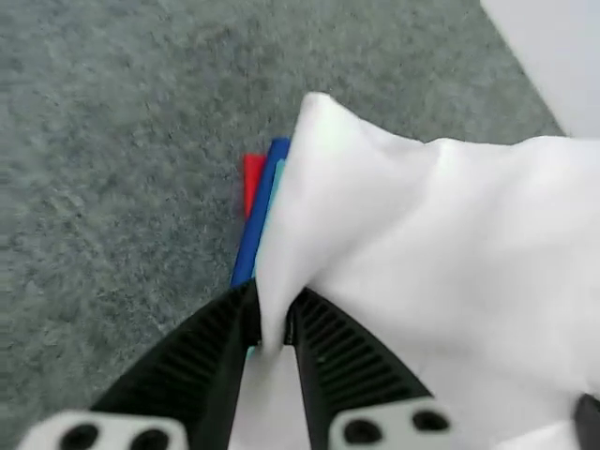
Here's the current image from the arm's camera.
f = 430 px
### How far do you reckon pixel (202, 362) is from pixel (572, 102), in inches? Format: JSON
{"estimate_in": 17.4}

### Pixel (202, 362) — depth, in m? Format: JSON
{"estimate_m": 0.095}

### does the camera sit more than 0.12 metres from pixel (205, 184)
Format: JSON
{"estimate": true}

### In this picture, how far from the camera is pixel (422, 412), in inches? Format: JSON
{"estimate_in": 3.0}

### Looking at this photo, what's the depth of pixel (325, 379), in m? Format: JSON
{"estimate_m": 0.090}

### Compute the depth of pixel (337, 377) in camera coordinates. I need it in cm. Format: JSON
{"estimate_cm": 9.0}

